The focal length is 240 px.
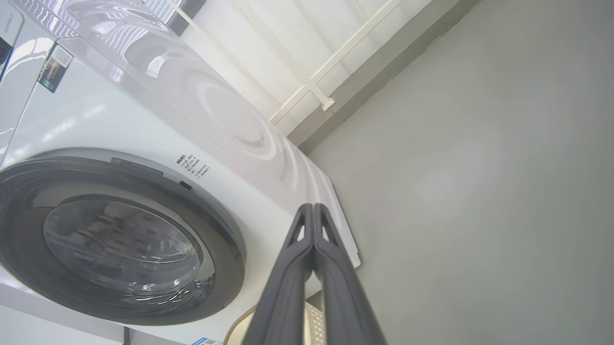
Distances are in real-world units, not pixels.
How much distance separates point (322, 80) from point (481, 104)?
886 millimetres

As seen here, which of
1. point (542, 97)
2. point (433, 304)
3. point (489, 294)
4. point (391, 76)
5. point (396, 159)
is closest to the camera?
point (489, 294)

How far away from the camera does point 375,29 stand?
4.010ft

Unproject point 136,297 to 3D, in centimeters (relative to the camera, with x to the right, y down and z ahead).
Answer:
(-41.2, 26.1, 56.4)

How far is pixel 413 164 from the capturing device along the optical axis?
0.72 meters

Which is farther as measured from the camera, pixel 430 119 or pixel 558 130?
pixel 430 119

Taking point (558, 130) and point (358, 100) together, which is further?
point (358, 100)

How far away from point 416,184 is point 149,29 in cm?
77.1

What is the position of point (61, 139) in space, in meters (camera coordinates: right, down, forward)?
(-0.370, -0.078, 0.344)

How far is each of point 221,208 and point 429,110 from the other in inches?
29.95

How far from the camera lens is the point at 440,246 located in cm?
51.7

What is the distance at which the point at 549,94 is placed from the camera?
0.53 m

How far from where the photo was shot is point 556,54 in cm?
57.2

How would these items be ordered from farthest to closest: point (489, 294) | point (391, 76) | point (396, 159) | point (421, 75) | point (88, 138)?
point (391, 76) > point (421, 75) > point (396, 159) > point (489, 294) > point (88, 138)

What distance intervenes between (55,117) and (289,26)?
1.13 metres

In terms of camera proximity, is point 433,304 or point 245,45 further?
point 245,45

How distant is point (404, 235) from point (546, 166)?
32.0 centimetres

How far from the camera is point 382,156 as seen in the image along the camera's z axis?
0.84m

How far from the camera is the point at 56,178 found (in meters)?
0.34

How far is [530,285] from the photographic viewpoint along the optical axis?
0.37 m

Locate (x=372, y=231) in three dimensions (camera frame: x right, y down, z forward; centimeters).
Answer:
(19.4, 11.8, 67.6)

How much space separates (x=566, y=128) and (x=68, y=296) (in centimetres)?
114.9

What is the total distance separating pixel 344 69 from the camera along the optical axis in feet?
4.32
